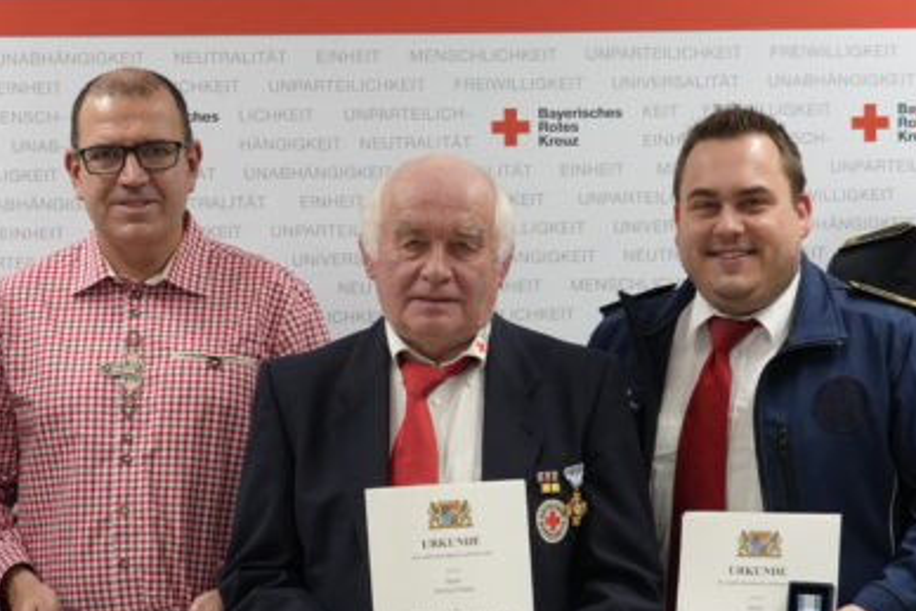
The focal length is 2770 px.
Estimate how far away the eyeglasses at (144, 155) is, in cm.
374.7
